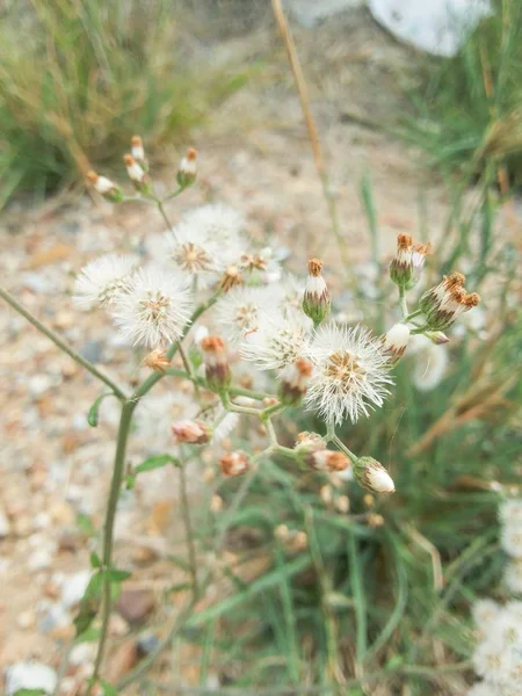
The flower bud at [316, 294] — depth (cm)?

14.2 cm, roughly.

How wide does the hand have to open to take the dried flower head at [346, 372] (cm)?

Maybe 1.4 cm.

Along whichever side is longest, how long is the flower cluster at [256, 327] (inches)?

around 1.9 in

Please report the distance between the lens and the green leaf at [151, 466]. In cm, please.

It's about 16.3 cm away.

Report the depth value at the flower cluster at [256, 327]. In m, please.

It's roughly 0.148 m from the lens.

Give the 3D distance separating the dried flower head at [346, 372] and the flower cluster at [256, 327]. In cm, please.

Close to 1.7 cm.

